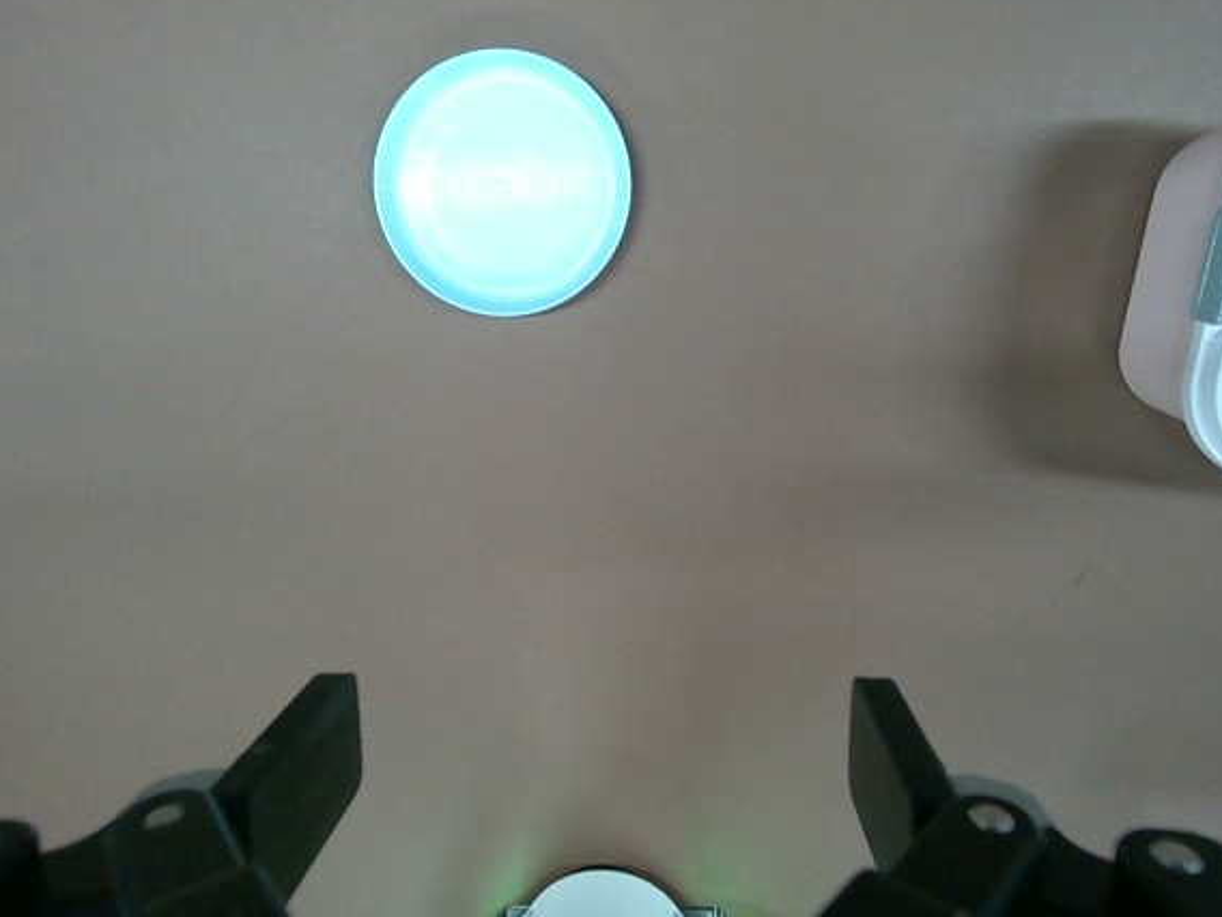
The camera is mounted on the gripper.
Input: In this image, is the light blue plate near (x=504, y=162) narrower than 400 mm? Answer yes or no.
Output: Yes
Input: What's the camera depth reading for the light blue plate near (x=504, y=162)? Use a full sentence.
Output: From where the picture was taken, the light blue plate near (x=504, y=162) is about 600 mm away.
